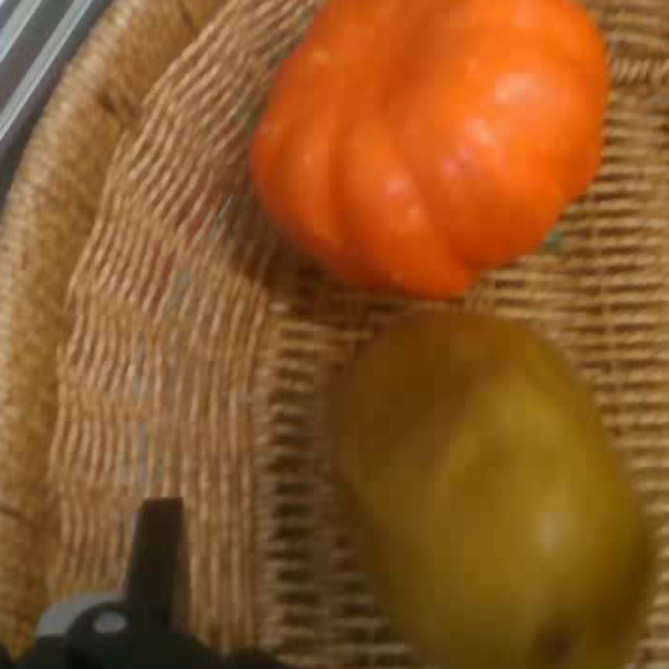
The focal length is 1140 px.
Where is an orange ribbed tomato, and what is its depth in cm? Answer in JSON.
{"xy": [431, 114], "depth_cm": 24.2}
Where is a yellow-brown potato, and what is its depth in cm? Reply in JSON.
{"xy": [492, 499], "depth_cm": 23.0}
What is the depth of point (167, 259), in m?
0.293
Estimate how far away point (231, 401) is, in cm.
29.5
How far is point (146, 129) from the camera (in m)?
0.283
